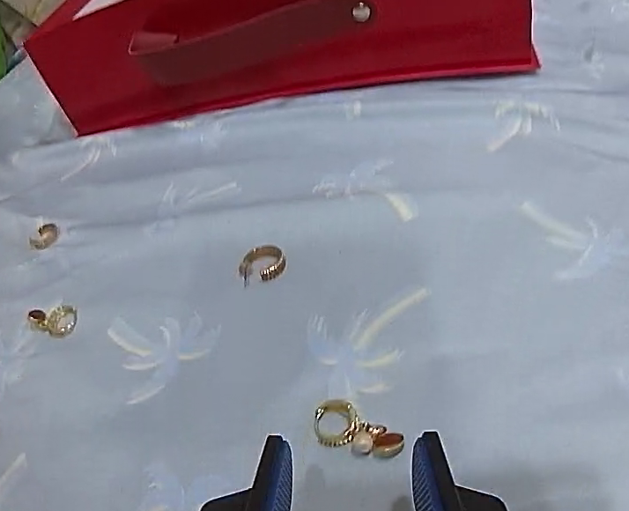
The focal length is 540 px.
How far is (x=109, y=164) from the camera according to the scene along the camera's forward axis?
1.057 ft

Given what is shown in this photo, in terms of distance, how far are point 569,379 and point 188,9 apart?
277 millimetres

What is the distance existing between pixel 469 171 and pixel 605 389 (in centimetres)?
12.3

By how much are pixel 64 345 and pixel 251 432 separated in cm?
10.3

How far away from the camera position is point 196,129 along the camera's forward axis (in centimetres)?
31.8

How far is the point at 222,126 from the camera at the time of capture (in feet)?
1.024

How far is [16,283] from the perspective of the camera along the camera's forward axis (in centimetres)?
26.0

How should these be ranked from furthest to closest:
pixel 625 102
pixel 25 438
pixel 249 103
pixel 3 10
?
1. pixel 3 10
2. pixel 249 103
3. pixel 625 102
4. pixel 25 438

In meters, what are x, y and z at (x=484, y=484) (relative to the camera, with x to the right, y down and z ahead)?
(0.046, 0.062, 0.135)

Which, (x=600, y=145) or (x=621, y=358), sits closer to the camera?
(x=621, y=358)

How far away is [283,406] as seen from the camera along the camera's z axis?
0.558 feet

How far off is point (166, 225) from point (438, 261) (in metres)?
0.132

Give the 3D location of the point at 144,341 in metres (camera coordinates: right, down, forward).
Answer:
(-0.068, 0.033, 0.206)

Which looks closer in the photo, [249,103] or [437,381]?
[437,381]

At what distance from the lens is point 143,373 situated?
0.639 ft

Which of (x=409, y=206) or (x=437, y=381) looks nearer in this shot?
(x=437, y=381)

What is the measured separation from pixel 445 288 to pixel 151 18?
0.788ft

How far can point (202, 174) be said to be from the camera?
28.6 cm

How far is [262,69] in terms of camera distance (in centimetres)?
32.3

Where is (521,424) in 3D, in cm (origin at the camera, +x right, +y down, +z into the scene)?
(6.0, 4.8, 14.6)

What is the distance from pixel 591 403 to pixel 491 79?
21.6 centimetres

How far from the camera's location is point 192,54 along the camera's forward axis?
0.284m

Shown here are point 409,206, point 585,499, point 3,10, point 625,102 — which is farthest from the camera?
point 3,10
